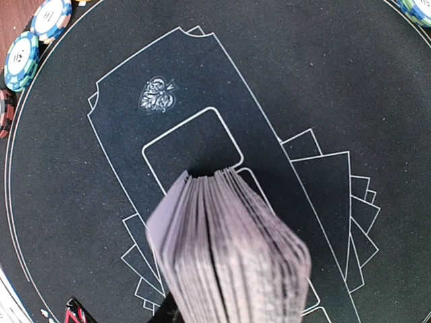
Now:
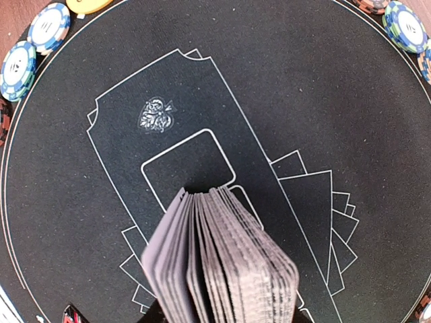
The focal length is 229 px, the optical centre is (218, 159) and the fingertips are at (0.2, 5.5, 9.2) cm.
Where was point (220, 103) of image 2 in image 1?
[225, 79]
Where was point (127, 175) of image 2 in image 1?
[128, 159]
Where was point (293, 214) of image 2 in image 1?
[308, 201]
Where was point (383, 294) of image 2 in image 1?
[405, 291]
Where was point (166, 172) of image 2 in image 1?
[168, 155]
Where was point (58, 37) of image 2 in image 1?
[59, 25]
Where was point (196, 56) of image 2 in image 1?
[199, 33]
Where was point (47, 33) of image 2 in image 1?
[49, 22]
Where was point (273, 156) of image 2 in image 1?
[284, 135]
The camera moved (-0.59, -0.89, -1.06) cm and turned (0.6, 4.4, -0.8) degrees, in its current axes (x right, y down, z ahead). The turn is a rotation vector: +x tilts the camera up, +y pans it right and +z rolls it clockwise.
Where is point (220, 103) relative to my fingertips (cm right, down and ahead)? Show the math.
Same point in image 1: (225, 79)
Lens distortion: too large to triangulate
Depth ≈ 12.3 cm
Right of the camera = (x − centre x) × depth ÷ focal length = (220 − 218) × 12.3 ÷ 229 = 0.1 cm
Down from the camera = (y − centre y) × depth ÷ focal length = (103 − 159) × 12.3 ÷ 229 = -3.0 cm
From the fingertips = (right, down, depth) − fingertips = (0.1, -3.0, 12.3) − (0.2, 5.5, 9.2) = (-0.1, -8.5, 3.1) cm
Between the fingers? no
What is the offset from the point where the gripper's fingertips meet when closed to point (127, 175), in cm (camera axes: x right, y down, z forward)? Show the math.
Same point in image 1: (128, 159)
Lens distortion: small
Corrected for the turn = (128, 159) rotated by (-0.6, -4.4, 0.8) degrees = (107, 160)
Shift in x = 107 − 127 = -20 px
Pixels from centre = 107 − 218 = -111 px
Depth = (focal length × move right − pixels from centre × move ahead) ÷ shift = (229 × (-0.59) − (-111) × (-1.06)) ÷ (-20) = (-135.11 − 117.66) ÷ (-20) = -252.77 ÷ (-20) = 12.6 cm
Right of the camera ≈ -5.3 cm
Down from the camera ≈ 0.9 cm
From the fingertips = (right, down, depth) − fingertips = (-5.3, 0.9, 12.6) − (0.2, 5.5, 9.2) = (-5.5, -4.6, 3.4) cm
Between the fingers? no
